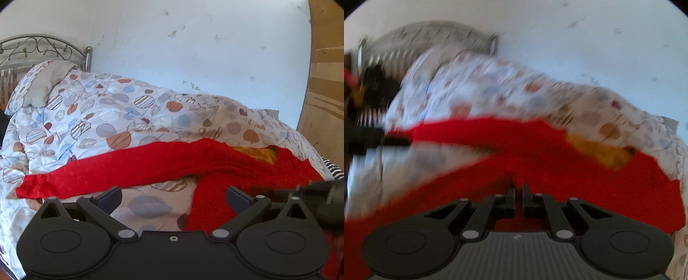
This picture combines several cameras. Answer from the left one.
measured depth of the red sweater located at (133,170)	0.321 metres
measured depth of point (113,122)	0.450 metres
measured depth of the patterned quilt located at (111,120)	0.456 metres
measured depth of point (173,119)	0.538 metres
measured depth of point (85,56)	1.361 metres
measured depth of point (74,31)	1.066 metres
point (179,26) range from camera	1.165 metres
